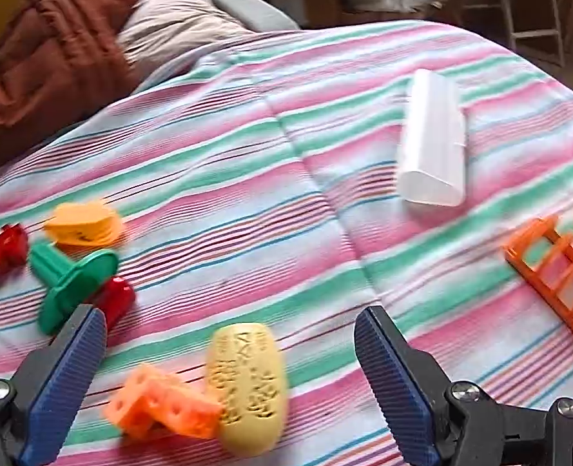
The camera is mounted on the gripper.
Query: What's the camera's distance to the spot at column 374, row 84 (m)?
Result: 0.388 m
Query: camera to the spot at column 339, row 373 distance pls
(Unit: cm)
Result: 20.8 cm
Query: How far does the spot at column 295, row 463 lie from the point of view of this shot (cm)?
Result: 17.7 cm
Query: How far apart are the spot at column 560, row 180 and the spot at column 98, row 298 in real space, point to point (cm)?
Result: 36.6 cm
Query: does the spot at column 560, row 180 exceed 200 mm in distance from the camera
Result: Yep
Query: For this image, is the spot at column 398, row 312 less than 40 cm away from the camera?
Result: Yep
